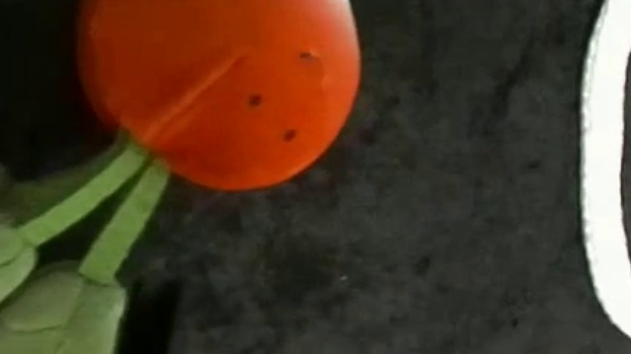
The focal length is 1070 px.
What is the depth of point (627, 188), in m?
0.394
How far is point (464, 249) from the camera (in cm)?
37.9
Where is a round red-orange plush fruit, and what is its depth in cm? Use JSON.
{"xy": [214, 44], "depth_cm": 26.0}
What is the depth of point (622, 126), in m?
0.385
